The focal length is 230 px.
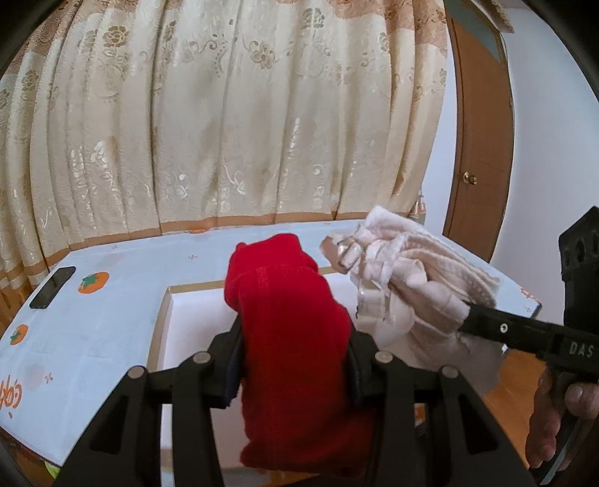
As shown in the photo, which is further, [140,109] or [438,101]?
[438,101]

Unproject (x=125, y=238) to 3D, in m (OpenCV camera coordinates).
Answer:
(-0.467, -0.049, 0.513)

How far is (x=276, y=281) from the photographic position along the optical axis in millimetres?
107

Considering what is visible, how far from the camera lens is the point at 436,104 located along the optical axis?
548mm

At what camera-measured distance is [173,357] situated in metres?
0.228

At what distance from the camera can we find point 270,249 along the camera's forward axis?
0.478ft

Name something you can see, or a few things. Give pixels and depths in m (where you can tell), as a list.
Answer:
- brown door (483, 150)
- light blue cloth (112, 311): 0.279 m
- black phone (52, 287)
- cream curtain (225, 112): 0.450 m
- crumpled pale pink underwear (412, 285): 0.113 m
- bunched red underwear (288, 322): 0.089 m

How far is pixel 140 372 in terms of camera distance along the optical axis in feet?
0.208

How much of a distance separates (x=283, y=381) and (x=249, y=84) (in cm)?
58.8

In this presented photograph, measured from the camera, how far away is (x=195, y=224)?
57.4 cm

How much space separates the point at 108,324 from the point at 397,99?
0.869 meters

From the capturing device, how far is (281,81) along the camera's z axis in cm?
46.1

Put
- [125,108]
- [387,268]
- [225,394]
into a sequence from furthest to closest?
[125,108] → [387,268] → [225,394]

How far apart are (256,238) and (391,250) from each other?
1.502 ft

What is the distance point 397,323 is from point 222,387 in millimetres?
98

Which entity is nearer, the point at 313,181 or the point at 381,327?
the point at 381,327

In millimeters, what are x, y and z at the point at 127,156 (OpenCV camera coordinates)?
(-400, -241, 410)

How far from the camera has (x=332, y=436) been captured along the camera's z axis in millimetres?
63
